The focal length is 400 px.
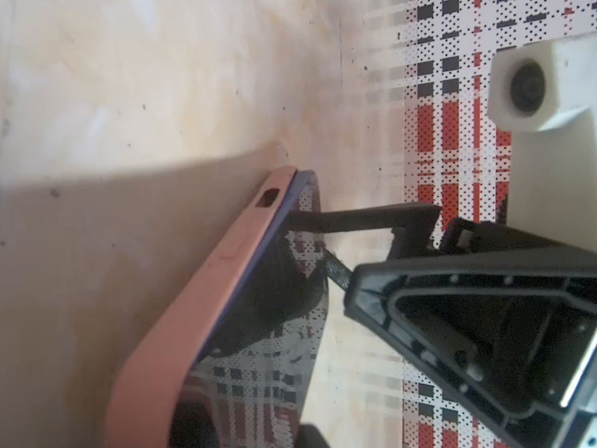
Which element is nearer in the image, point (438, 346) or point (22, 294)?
point (22, 294)

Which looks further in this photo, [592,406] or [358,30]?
[358,30]

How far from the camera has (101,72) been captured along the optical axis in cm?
8.7

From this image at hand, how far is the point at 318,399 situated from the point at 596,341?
155mm

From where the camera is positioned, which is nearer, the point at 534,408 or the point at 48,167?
the point at 48,167

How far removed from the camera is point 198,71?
0.125 m

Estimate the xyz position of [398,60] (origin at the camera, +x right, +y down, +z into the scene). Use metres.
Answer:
(0.121, -0.197, 0.550)

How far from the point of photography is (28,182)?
71 mm

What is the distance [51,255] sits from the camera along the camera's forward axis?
77 mm

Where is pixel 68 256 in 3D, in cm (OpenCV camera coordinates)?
(-5.1, 0.7, 8.1)

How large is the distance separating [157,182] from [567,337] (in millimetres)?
134

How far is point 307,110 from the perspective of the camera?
227 mm

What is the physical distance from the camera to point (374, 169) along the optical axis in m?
0.414

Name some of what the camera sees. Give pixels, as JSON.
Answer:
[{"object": "pink case", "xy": [152, 363]}]

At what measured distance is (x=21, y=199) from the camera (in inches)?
2.75

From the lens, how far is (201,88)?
0.127 meters

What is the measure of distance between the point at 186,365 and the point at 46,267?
0.036m

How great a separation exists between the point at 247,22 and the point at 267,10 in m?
0.023
